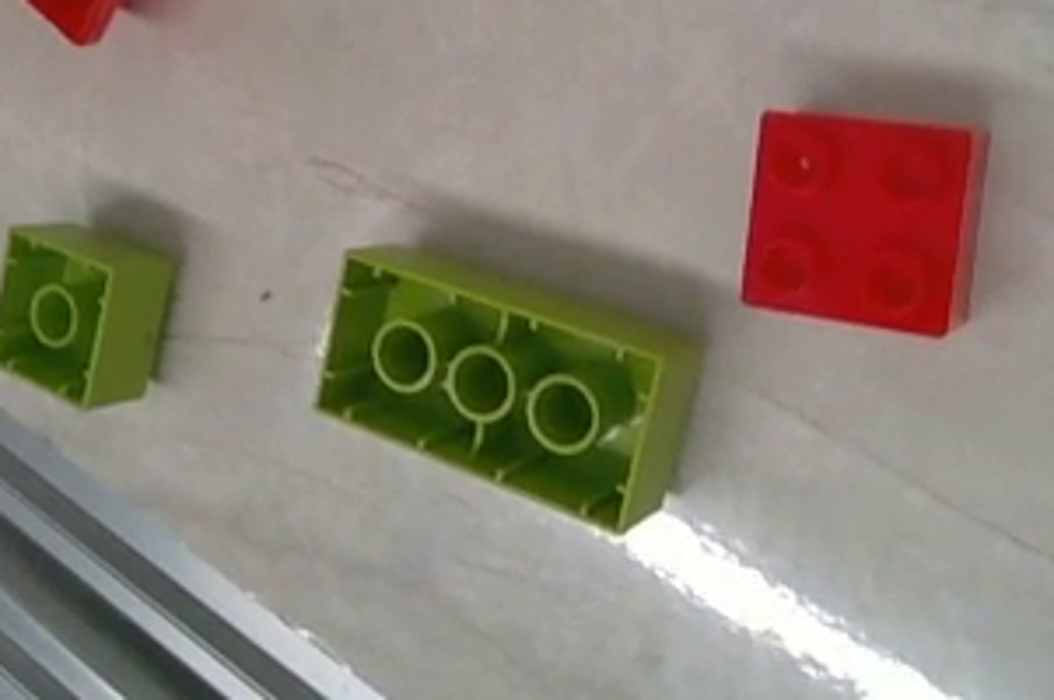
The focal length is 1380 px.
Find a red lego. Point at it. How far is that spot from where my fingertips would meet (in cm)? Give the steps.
Where the fingertips would meet: at (408, 684), depth ≈ 9.3 cm
Red lego: at (866, 204), depth ≈ 20.9 cm
Forward = object depth - fingertip depth = 20.9 - 9.3 = 11.6 cm
Right of the fingertips ≈ 7.2 cm
Down from the fingertips ≈ -2.9 cm
Straight-line distance = √(forward² + right² + down²) = √(11.6² + 7.2² + (-2.9)²) = 14.0 cm
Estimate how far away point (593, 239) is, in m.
0.252
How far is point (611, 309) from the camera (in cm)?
25.0
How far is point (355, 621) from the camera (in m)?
0.280
